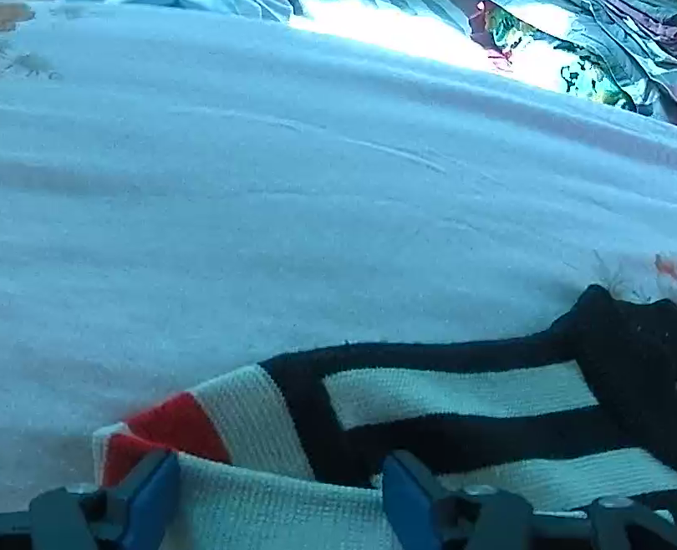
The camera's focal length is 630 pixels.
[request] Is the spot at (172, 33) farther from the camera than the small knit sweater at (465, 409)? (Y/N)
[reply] Y
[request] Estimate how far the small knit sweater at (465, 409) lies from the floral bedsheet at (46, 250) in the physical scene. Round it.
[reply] roughly 15 centimetres
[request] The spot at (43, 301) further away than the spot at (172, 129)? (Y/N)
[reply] N
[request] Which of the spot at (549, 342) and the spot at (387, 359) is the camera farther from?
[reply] the spot at (549, 342)
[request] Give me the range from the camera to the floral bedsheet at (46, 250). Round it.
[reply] roughly 20 centimetres
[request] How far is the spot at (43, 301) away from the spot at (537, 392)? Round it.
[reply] roughly 18 centimetres
